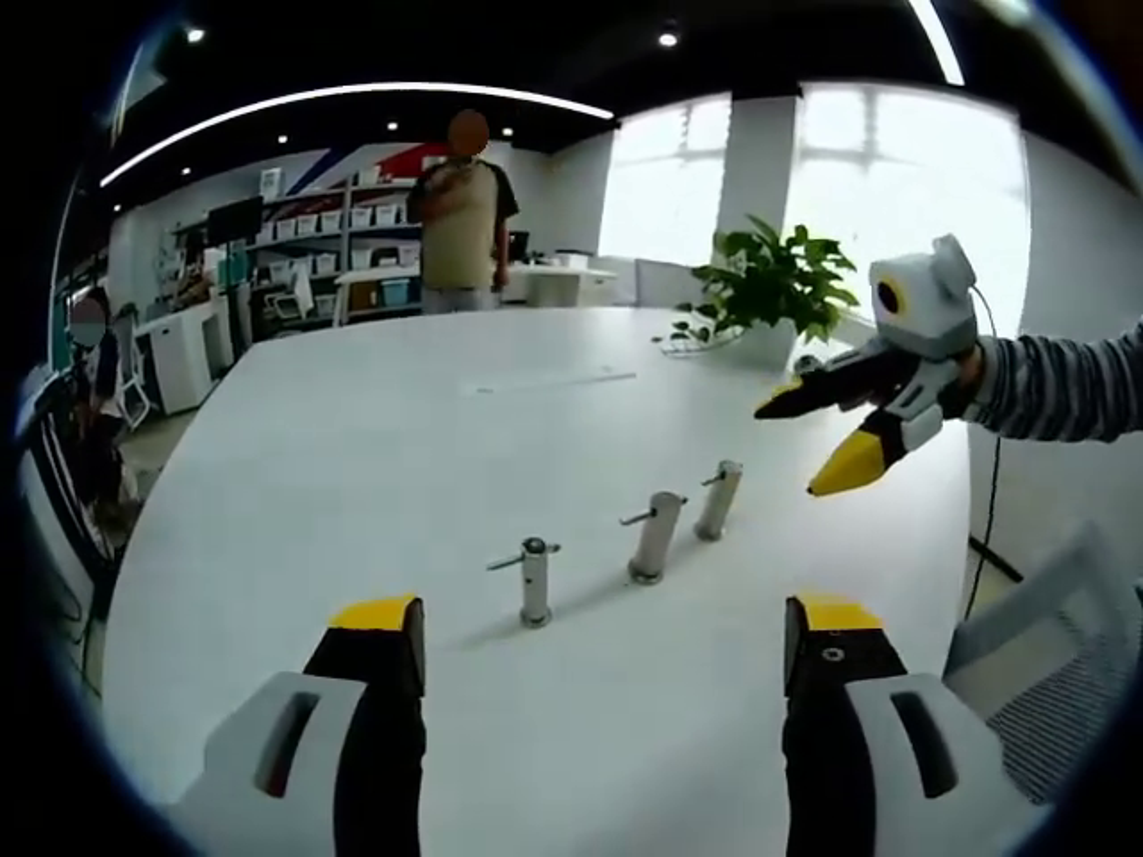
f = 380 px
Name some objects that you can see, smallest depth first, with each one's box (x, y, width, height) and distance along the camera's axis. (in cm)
metal cylinder with pin: [486, 537, 75, 91]; 19.9 cm
metal cylinder with pin: [620, 491, 68, 95]; 23.8 cm
white desk: [104, 309, 866, 548]; 27.7 cm
metal cylinder with pin: [695, 459, 48, 82]; 28.5 cm
green potted plant: [670, 216, 187, 152]; 73.7 cm
white storage bin: [357, 164, 23, 22]; 330.1 cm
black monitor: [509, 230, 21, 32]; 338.8 cm
white storage bin: [314, 254, 24, 21]; 342.3 cm
white storage bin: [350, 207, 23, 22]; 342.4 cm
white storage bin: [375, 204, 23, 23]; 359.7 cm
white storage bin: [398, 245, 22, 23]; 399.1 cm

